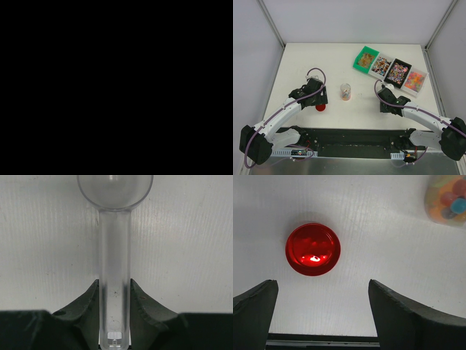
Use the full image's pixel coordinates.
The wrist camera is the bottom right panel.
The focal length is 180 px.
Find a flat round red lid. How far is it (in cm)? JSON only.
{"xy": [313, 248], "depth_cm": 22.1}
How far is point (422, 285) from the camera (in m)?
0.262
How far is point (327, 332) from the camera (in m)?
0.274
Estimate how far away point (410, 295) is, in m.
0.266
